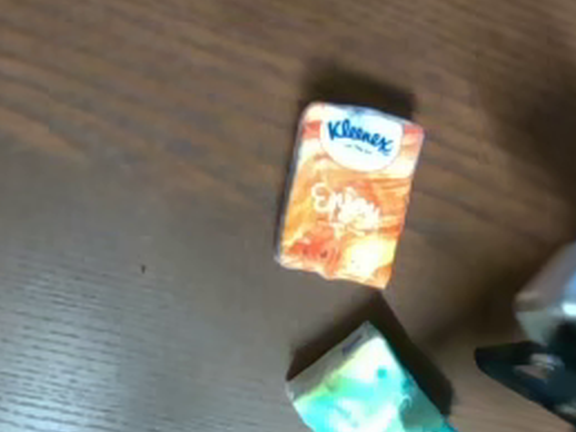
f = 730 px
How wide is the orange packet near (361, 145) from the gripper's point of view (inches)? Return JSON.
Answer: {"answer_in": 2.0}
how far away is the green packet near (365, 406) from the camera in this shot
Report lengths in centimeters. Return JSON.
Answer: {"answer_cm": 33.1}
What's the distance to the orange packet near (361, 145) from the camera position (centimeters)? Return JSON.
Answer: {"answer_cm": 31.1}
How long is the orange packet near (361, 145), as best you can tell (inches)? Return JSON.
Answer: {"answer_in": 2.9}
